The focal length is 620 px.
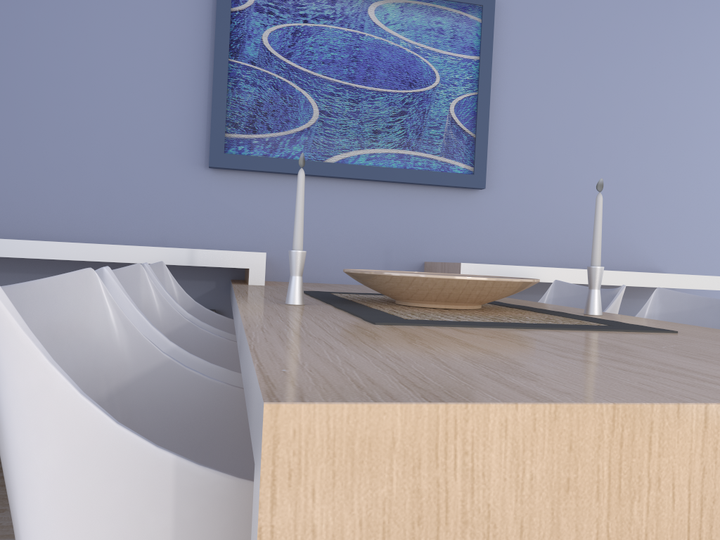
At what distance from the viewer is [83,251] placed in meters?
2.17

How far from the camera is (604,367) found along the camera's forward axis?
2.29 feet

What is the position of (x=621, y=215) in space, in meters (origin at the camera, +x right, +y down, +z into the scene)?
(1.31, -0.27, 3.13)

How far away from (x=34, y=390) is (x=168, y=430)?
1.55ft

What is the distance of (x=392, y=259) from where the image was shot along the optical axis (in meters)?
2.88

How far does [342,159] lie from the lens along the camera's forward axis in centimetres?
275

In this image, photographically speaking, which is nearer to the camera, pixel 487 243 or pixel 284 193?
pixel 284 193

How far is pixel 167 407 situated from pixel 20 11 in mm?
2249

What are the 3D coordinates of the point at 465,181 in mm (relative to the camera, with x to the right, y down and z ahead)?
(484, -410, 2874)

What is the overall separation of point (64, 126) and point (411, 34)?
1.54 metres

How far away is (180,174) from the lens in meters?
2.68

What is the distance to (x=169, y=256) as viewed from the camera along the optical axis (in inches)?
87.8

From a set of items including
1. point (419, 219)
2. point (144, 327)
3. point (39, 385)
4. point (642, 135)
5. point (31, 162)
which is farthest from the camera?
point (642, 135)

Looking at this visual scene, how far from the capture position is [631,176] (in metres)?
3.14

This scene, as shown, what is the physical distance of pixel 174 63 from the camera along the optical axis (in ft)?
8.73

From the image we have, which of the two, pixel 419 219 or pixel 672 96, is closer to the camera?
pixel 419 219

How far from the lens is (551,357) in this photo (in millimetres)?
756

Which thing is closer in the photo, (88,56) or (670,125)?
(88,56)

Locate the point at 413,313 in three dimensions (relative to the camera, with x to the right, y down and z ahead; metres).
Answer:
(0.11, 0.09, 1.32)

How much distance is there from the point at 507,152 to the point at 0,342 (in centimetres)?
271

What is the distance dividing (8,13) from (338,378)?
2.67 metres

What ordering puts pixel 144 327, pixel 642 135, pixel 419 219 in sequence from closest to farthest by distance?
pixel 144 327
pixel 419 219
pixel 642 135

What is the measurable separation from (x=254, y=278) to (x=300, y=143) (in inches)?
28.5
